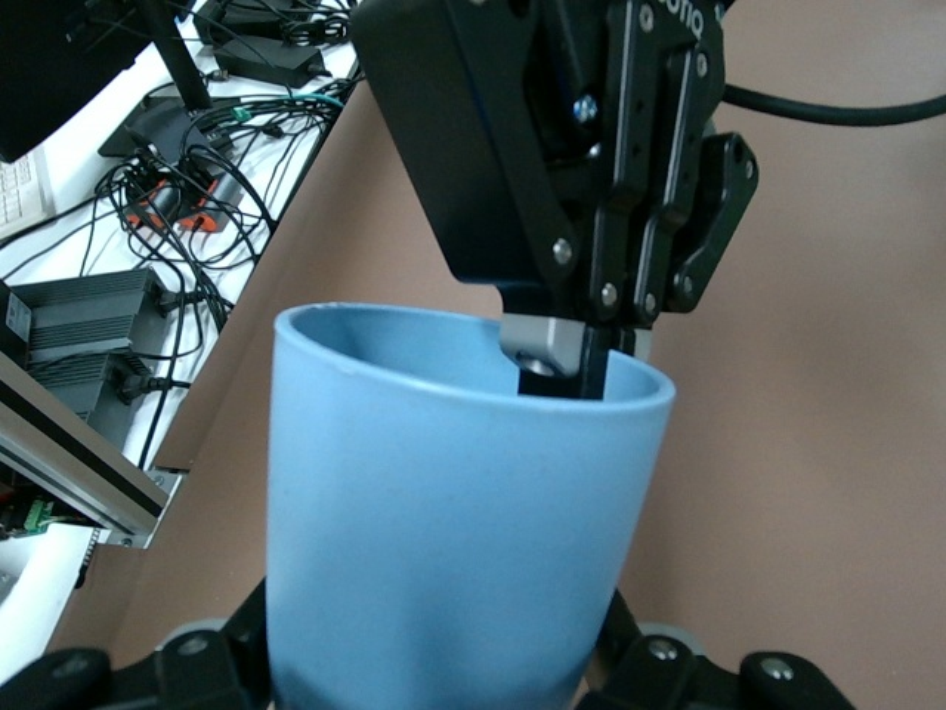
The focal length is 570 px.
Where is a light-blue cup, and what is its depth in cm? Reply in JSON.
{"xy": [454, 514], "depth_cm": 8.6}
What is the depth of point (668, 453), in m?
0.520
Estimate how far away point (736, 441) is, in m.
0.523
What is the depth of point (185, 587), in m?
0.477
